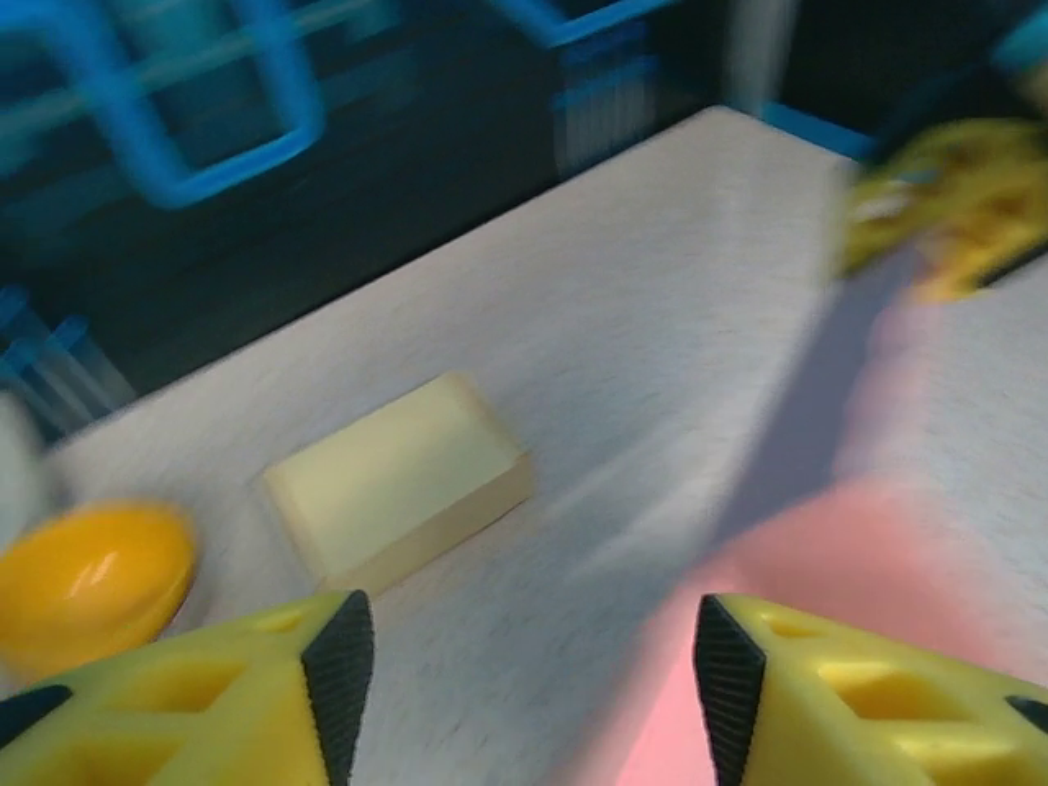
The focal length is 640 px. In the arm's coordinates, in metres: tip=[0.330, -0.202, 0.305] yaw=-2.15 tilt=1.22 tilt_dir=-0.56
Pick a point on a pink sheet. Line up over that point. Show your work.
Pink sheet: at (819, 573)
Spot straight below the gripper: below the picture
Offset right in the picture ≈ 0.043 m
Offset up in the picture ≈ 0.007 m
Picture right, in the arm's axes = (cos(yaw), sin(yaw)) = (cos(-2.15), sin(-2.15)) = (-0.547, -0.837)
Picture up, in the arm's axes = (-sin(yaw), cos(yaw)) = (0.837, -0.547)
Move = offset right · picture right + offset up · picture up = 0.043 · (-0.547, -0.837) + 0.007 · (0.837, -0.547) = (-0.018, -0.040) m
New position = tip + move = (0.330, -0.202) + (-0.018, -0.040) = (0.312, -0.242) m
Distance to move = √((-0.018)² + (-0.040)²) = 0.044 m
Already lined up (within 0.02 m)? 0.044 ≥ 0.02, so no
